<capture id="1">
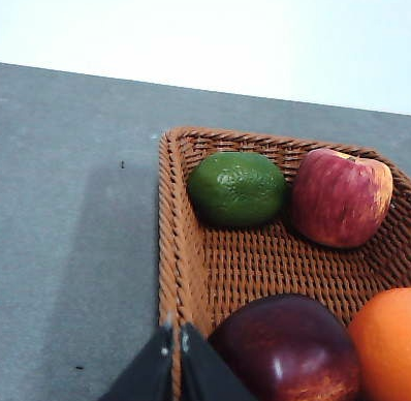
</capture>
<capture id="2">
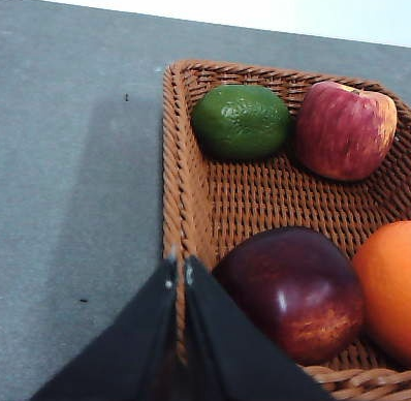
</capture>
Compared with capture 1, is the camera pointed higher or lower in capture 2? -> lower
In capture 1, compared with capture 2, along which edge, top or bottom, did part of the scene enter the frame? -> top
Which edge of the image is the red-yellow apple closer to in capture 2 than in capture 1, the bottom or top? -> top
